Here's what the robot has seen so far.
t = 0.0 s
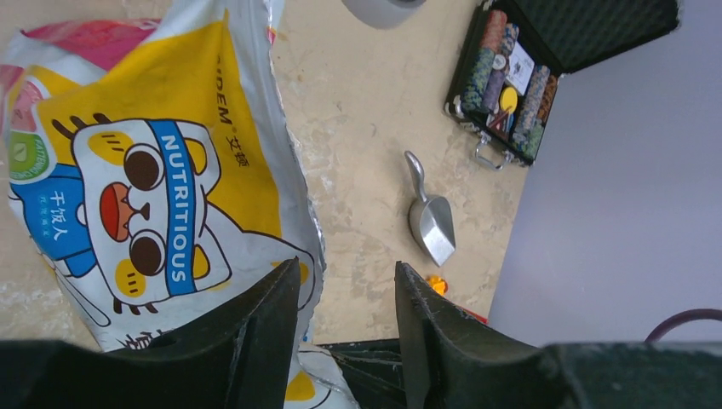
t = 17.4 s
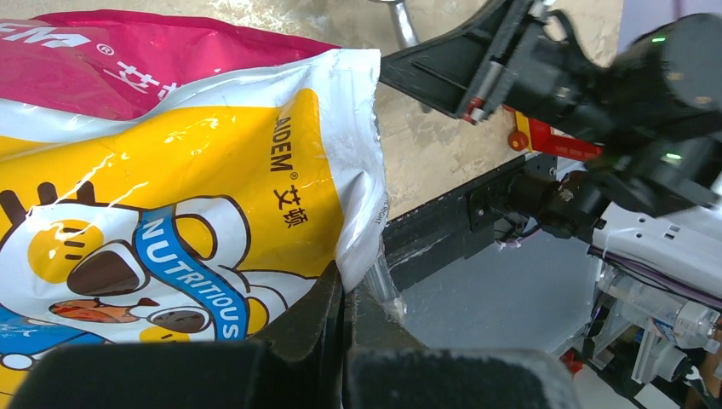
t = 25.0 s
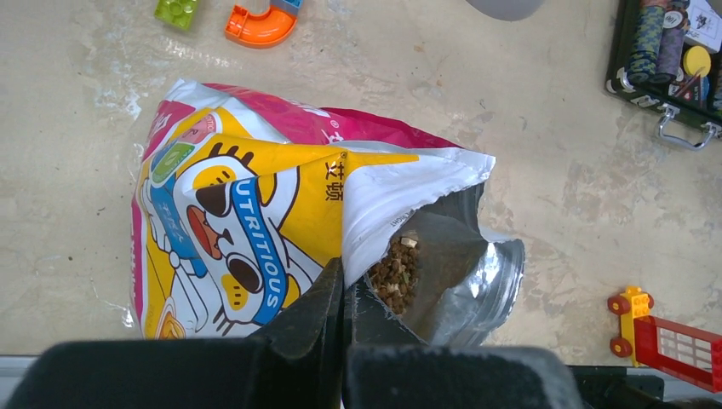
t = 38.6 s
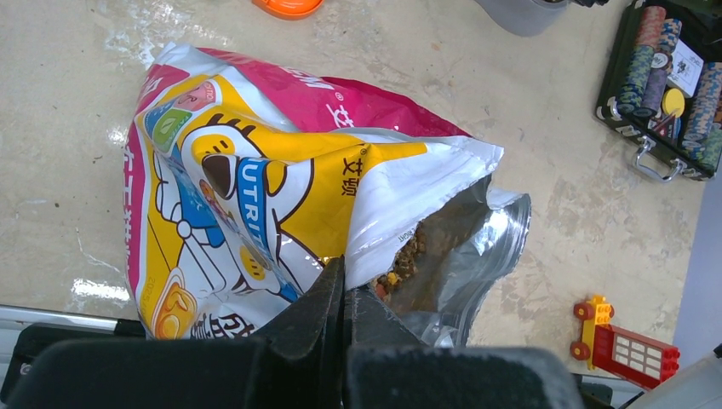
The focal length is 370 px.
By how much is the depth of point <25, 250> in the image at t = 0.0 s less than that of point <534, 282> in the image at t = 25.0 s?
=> 19.2 cm
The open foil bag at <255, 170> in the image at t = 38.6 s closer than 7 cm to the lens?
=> nope
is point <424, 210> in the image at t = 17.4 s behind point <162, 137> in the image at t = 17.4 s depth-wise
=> yep
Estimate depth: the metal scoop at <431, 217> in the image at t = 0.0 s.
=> 61.2 cm
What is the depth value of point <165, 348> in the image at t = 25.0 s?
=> 3.3 cm
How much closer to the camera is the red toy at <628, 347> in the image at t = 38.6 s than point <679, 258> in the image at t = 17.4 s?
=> 9.6 cm
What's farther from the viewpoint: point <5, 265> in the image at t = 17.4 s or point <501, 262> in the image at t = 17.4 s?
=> point <501, 262> in the image at t = 17.4 s
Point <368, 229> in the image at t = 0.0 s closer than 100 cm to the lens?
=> yep
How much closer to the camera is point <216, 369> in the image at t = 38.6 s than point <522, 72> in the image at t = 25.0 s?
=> 47.2 cm
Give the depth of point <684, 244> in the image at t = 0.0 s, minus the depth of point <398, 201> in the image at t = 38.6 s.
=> 49.2 cm
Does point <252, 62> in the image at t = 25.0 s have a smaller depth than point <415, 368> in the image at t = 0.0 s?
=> nope
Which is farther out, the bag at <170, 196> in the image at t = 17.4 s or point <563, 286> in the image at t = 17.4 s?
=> point <563, 286> in the image at t = 17.4 s
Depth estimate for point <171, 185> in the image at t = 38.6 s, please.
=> 23.1 cm
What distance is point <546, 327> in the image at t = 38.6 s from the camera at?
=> 56.9 cm
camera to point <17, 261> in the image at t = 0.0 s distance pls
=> 32.0 cm
